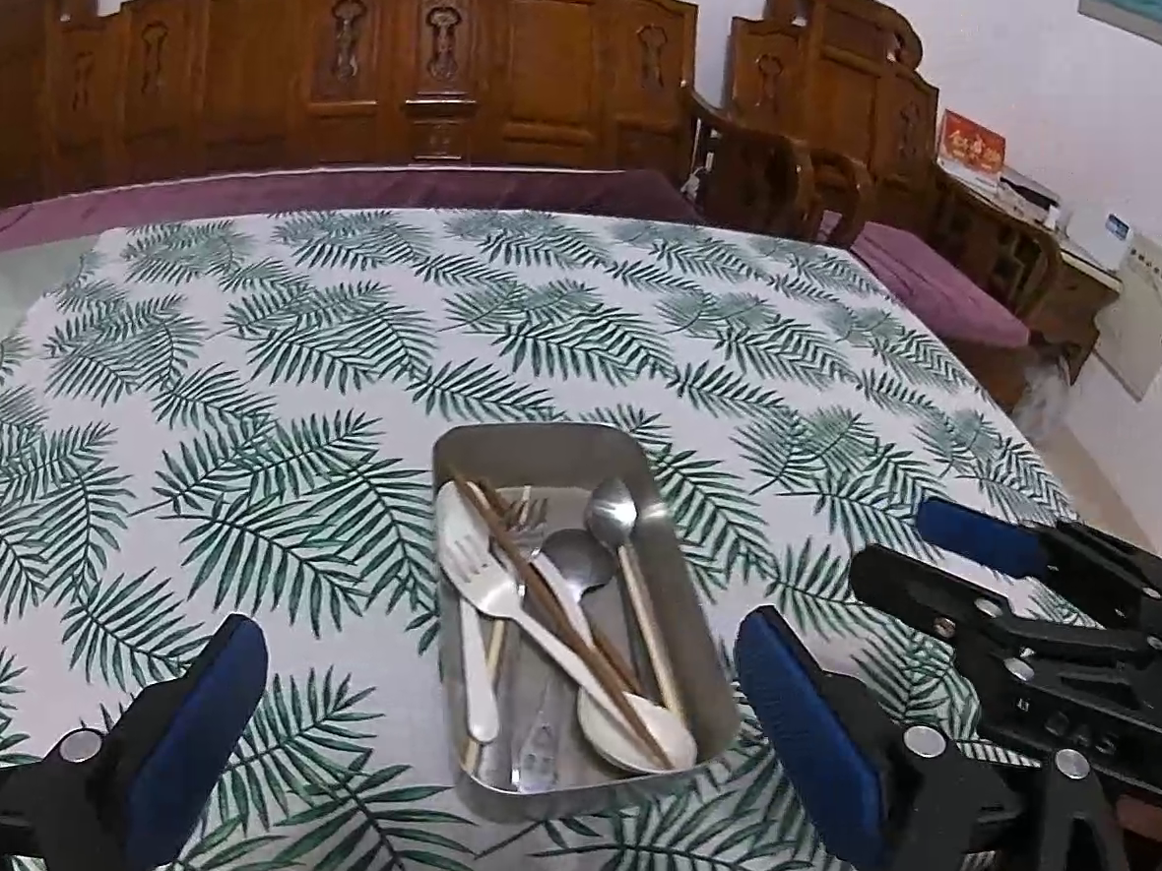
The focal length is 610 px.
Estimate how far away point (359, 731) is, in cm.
26.3
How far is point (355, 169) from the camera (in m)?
1.199
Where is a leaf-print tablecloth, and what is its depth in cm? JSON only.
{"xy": [269, 469], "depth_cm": 38.6}
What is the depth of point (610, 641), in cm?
31.0
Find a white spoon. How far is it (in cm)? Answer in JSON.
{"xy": [608, 738], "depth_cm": 24.9}
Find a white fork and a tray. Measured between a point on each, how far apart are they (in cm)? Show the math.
White fork: pixel (476, 568), depth ≈ 31.2 cm
Tray: pixel (687, 597), depth ≈ 28.6 cm
Offset in the image plane ≈ 10.7 cm
Depth offset = 31.2 − 28.6 = 2.6 cm
Straight-line distance = √(offset in the image plane² + depth offset²) = √(10.7² + 2.6²) = 11.0 cm
